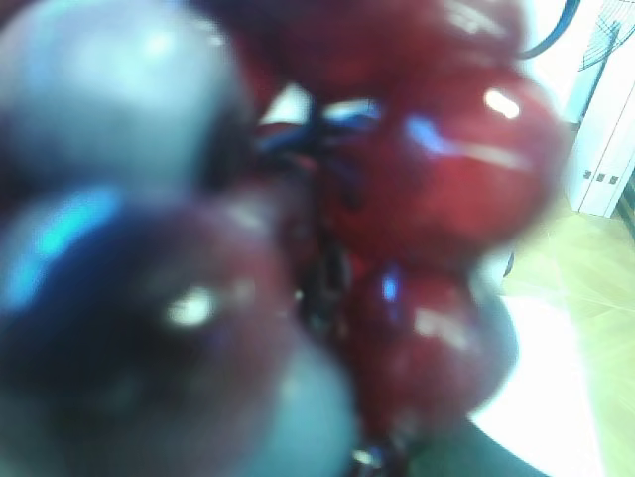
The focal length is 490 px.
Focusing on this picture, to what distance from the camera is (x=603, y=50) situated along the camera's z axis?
7.095ft

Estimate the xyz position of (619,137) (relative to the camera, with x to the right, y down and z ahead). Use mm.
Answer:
(1441, -404, 2357)

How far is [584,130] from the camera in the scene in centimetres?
263.7

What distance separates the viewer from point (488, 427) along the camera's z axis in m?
0.474

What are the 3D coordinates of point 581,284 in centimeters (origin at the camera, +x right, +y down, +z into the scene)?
(105.2, 25.0, 196.7)

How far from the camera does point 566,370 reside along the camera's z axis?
55.0 centimetres

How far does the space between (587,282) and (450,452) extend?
2.207m

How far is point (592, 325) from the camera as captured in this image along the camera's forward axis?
1.752m

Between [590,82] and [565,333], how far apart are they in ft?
9.182

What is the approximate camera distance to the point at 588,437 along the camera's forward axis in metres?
0.475

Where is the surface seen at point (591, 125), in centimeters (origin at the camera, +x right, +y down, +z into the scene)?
(142.9, -50.4, 257.5)

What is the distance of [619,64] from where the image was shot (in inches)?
94.36

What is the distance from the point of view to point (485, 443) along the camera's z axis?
0.070m

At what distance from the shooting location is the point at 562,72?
0.873 meters

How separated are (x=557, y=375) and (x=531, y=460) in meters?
0.127
